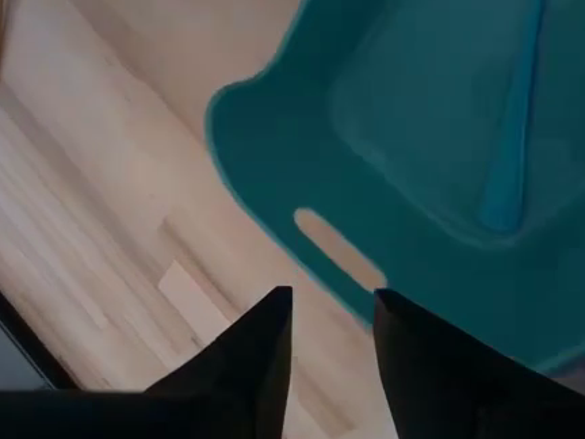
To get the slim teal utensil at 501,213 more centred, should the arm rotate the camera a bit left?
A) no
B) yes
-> A)
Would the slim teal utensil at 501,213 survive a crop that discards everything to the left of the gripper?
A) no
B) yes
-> B)
